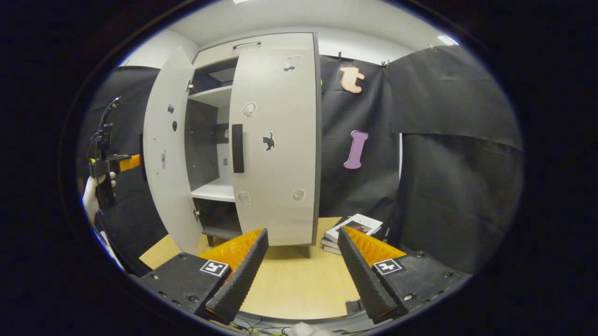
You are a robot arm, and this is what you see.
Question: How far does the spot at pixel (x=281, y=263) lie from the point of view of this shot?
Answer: ~22.1 inches.

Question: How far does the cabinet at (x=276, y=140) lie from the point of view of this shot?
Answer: ~15.7 inches.

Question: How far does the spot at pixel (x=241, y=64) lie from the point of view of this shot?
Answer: ~12.5 inches.

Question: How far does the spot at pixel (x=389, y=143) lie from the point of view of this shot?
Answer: ~36.0 inches.

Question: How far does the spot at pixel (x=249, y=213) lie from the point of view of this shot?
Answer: ~17.3 inches.

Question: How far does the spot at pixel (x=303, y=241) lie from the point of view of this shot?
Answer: ~19.6 inches.

